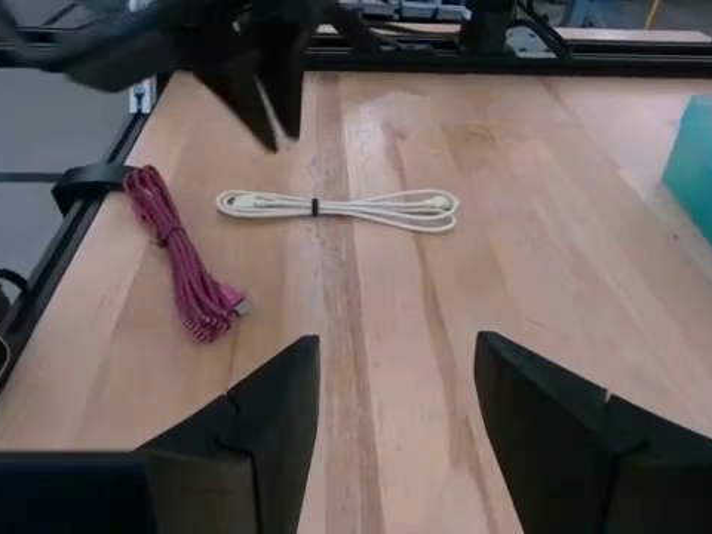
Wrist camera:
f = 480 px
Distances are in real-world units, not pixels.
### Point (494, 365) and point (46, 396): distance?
9.3 inches.

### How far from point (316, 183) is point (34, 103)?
99.3 inches.

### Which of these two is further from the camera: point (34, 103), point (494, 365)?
Point (34, 103).

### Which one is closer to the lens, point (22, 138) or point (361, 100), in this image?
Point (361, 100).

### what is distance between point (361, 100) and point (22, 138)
83.3 inches.

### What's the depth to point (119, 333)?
10.5 inches.

